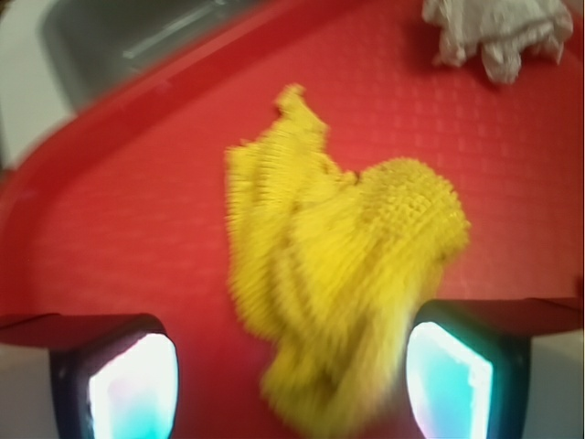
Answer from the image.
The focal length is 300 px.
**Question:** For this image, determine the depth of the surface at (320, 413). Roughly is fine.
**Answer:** about 7 centimetres

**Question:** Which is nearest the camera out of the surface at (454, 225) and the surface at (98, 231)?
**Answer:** the surface at (454, 225)

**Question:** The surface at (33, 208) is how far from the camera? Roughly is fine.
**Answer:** about 12 centimetres

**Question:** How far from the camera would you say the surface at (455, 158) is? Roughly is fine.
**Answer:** about 11 centimetres

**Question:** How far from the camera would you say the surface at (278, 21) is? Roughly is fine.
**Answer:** about 13 centimetres

